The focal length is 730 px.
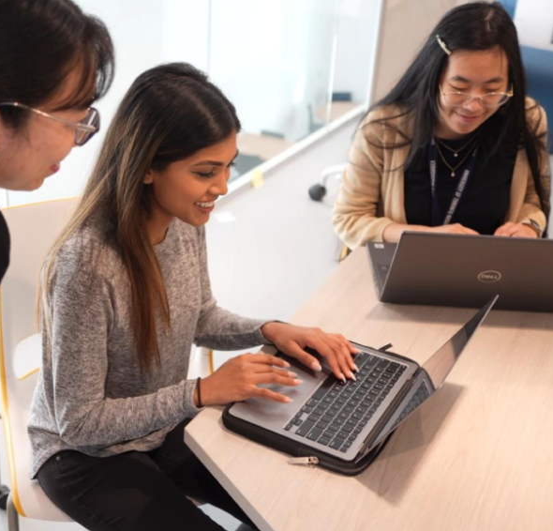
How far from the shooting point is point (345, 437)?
115 cm

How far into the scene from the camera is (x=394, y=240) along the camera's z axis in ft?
6.01

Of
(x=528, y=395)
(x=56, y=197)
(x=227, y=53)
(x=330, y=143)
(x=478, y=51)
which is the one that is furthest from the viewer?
(x=330, y=143)

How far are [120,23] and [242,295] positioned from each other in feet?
3.56

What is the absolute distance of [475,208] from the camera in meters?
1.93

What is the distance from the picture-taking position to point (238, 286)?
9.45 ft

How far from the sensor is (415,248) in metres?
1.41

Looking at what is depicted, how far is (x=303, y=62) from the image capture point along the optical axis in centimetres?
399

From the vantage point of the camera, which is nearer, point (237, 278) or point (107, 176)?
point (107, 176)

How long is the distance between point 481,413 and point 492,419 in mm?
22

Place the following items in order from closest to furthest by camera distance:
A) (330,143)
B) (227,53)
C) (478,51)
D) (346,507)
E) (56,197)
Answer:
1. (346,507)
2. (478,51)
3. (56,197)
4. (227,53)
5. (330,143)

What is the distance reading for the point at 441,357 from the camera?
4.15ft

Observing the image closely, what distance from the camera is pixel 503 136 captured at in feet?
6.17

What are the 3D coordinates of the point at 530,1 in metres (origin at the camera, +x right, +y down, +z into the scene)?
(1.64, -1.70, 4.72)

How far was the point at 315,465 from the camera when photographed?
43.6 inches

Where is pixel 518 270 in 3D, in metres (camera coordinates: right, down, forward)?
(0.48, 0.01, 1.46)

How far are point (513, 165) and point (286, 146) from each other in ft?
7.52

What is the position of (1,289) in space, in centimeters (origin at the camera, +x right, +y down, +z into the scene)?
(-55, 5, 146)

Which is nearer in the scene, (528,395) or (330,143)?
(528,395)

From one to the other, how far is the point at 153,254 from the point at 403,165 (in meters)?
0.86

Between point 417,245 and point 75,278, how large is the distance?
25.3 inches

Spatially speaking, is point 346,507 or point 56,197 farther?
point 56,197

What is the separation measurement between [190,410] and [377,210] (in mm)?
987
